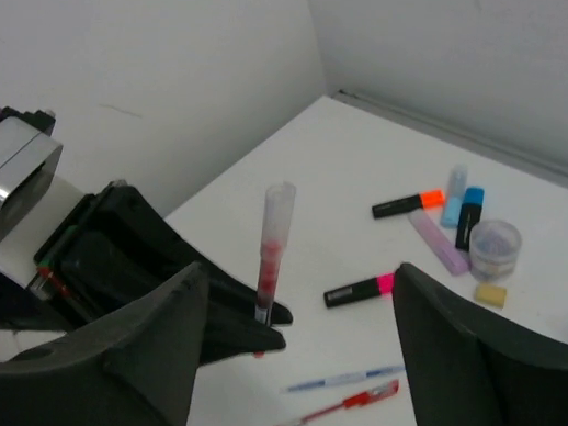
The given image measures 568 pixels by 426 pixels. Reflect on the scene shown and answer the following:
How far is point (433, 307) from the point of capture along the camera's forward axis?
0.10 metres

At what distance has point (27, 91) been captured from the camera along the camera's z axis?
634mm

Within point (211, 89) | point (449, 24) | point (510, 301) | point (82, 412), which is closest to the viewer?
point (82, 412)

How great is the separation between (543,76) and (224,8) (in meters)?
0.54

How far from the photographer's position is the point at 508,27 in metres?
0.59

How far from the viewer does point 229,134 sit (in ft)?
2.94

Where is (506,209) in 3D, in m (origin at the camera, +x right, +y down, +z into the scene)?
(0.312, -0.005, 0.588)

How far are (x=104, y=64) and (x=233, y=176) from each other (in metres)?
0.28

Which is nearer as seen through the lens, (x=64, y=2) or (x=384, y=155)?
(x=64, y=2)

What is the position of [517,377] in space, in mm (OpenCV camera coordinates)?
(34, 24, 61)

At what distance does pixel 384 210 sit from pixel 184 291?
542mm

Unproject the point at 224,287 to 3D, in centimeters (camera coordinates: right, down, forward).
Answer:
(-3.4, 4.2, 24.8)

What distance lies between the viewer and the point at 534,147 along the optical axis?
67.2 cm

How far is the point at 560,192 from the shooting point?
58.1 cm

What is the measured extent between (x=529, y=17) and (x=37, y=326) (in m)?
0.65

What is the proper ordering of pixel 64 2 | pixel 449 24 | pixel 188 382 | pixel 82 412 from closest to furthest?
pixel 82 412
pixel 188 382
pixel 64 2
pixel 449 24

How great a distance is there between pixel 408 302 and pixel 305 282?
18.93 inches

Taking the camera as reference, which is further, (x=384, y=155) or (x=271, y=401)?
(x=384, y=155)

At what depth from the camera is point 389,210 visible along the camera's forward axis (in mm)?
630

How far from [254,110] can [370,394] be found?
626 mm

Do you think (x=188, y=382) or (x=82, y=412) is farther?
(x=188, y=382)

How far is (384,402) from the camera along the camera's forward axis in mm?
468

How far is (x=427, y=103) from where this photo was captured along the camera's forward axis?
2.614 feet
